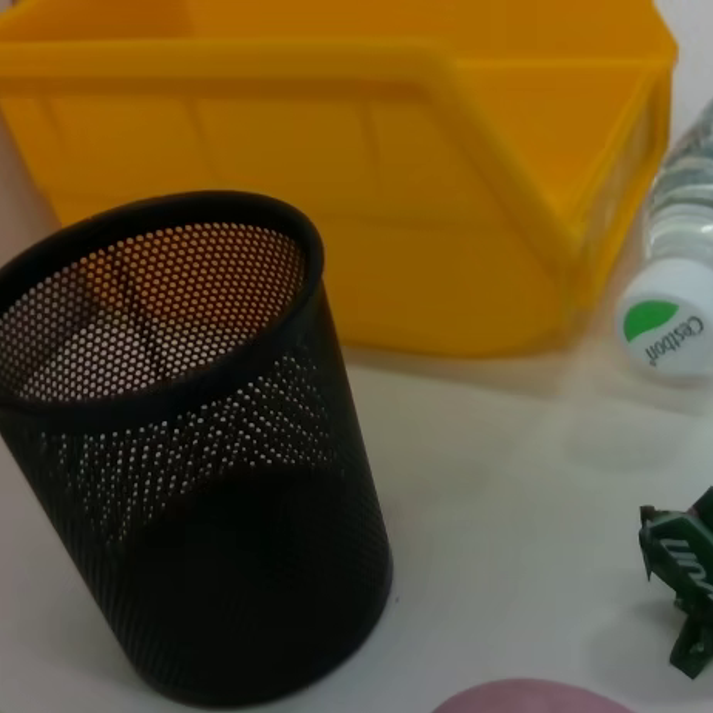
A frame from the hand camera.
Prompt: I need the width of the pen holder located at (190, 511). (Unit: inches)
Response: Looks like 3.0in.

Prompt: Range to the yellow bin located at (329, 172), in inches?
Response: 11.4in, roughly.

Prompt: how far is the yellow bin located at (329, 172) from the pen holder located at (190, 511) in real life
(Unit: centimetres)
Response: Roughly 13.2cm in a straight line.

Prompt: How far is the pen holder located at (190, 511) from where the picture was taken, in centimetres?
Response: I'd estimate 20.0cm.

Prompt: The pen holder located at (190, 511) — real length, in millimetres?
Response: Around 129mm, longest side.

